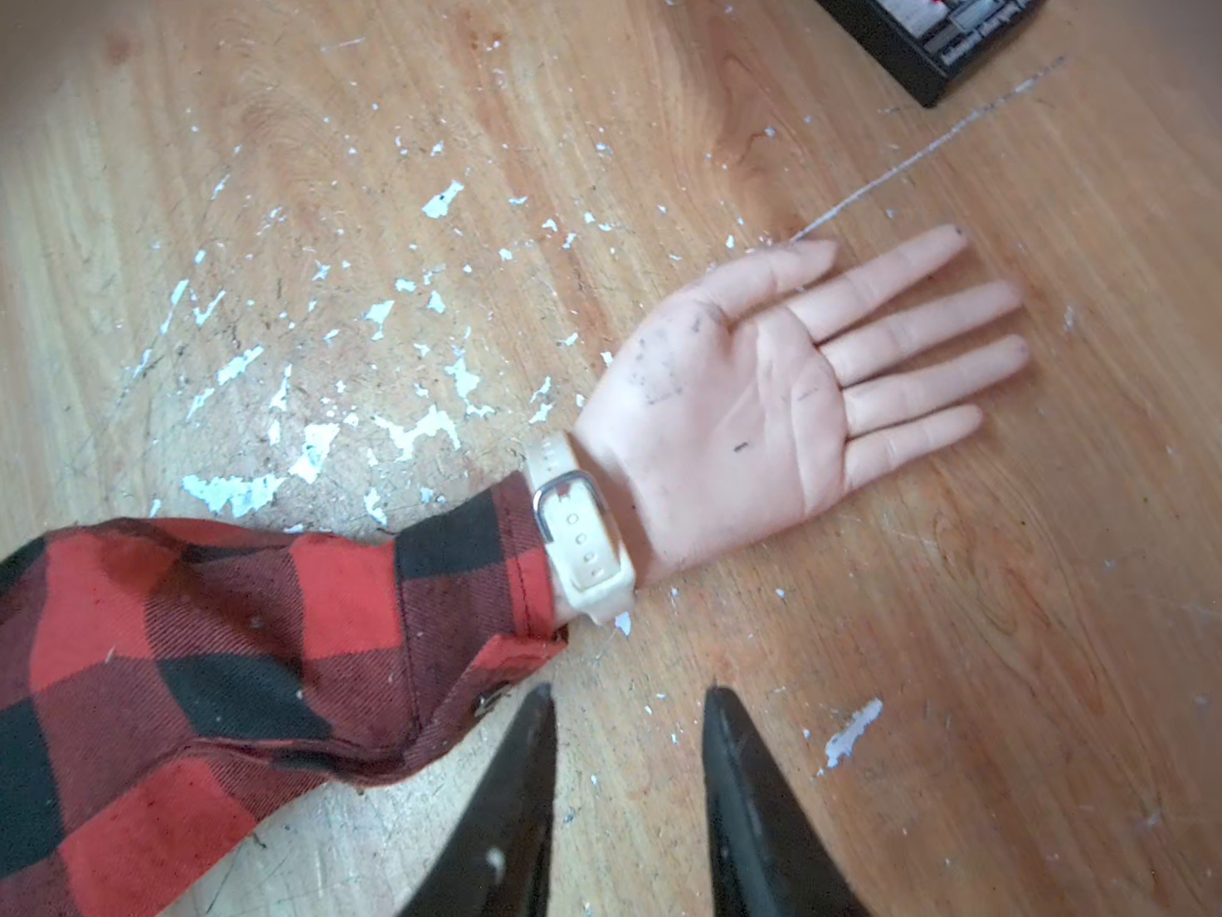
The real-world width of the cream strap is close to 2.0 cm.
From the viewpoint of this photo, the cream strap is 15.8 cm away.
